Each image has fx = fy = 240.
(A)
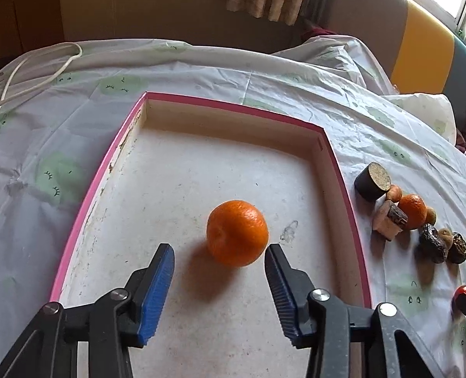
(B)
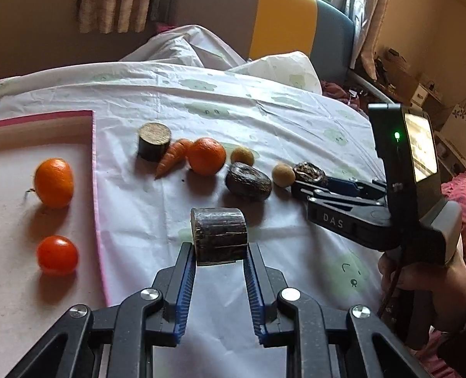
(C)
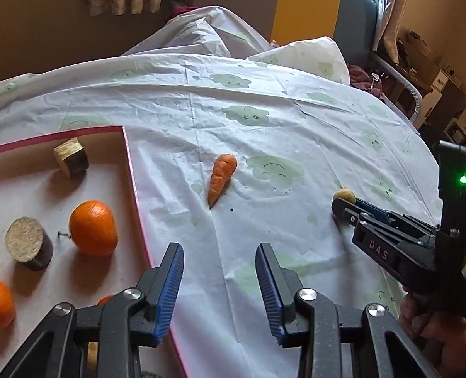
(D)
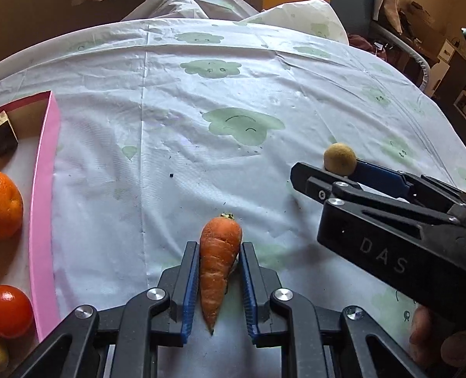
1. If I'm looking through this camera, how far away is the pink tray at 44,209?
About 104 millimeters.
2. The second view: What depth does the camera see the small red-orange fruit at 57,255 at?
About 112 millimeters.
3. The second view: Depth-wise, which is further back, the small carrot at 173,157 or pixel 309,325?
The small carrot at 173,157.
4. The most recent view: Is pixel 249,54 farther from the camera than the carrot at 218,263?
Yes.
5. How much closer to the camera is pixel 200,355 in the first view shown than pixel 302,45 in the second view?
941 millimeters.
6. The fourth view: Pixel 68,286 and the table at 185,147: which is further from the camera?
The table at 185,147.
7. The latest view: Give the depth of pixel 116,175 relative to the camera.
About 142 millimeters.
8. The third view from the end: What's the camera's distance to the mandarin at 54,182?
About 137 millimeters.
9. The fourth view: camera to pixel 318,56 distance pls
About 313 millimeters.
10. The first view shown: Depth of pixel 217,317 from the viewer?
About 130 millimeters.
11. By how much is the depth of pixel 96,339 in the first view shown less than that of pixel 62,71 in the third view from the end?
238 millimeters.
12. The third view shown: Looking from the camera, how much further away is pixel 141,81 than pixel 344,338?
About 233 millimeters.
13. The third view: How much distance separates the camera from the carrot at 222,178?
About 219 millimeters.
